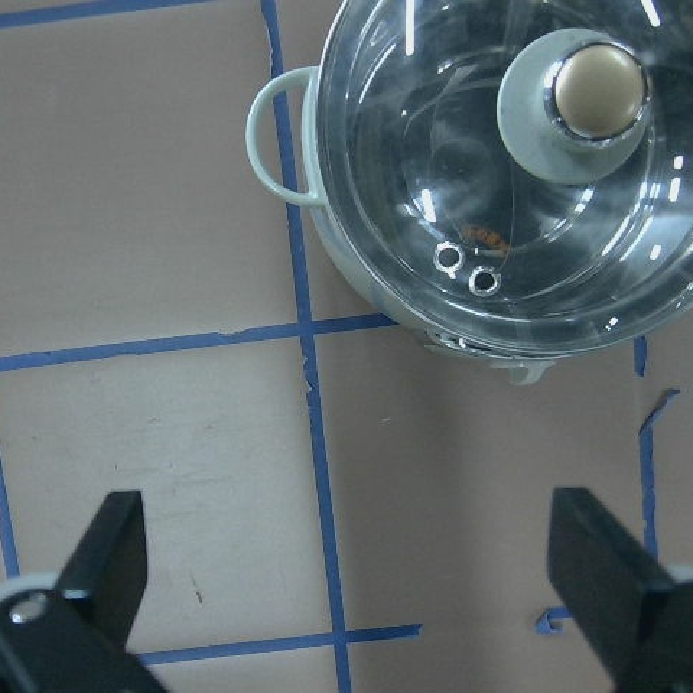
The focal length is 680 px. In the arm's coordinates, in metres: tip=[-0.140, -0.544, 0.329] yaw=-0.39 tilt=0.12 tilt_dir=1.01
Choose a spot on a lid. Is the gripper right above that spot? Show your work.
Lid: pixel (532, 162)
Spot straight below the gripper: (314, 358)
Gap right in the image ≈ 0.096 m
Gap up in the image ≈ 0.108 m
Image right, in the arm's axes = (cos(yaw), sin(yaw)) = (cos(-0.39), sin(-0.39)) = (0.925, -0.380)
Image up, in the arm's axes = (-sin(yaw), cos(yaw)) = (0.380, 0.925)
Move = gap right × image right + gap up × image up = 0.096 × (0.925, -0.380) + 0.108 × (0.380, 0.925) = (0.130, 0.063) m
New position = tip + move = (-0.140, -0.544) + (0.130, 0.063) = (-0.010, -0.481) m
Length of the move = √(0.130² + 0.063²) = 0.144 m
Lined up (within 0.02 m)? 0.144 ≥ 0.02, so no
